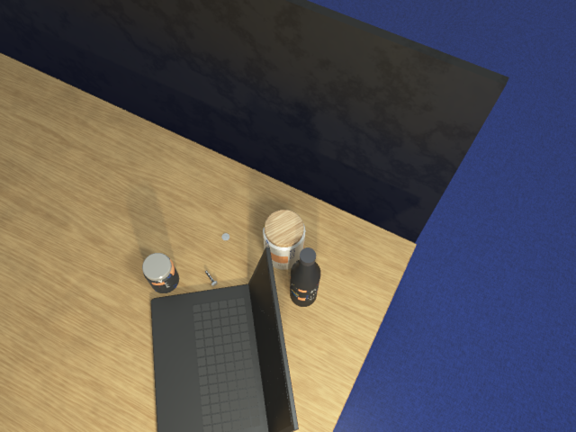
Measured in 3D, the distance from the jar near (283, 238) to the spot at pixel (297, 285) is 0.102 m.
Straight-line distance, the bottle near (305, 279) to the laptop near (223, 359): 0.253 m.
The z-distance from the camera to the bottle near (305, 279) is 1.023 m.
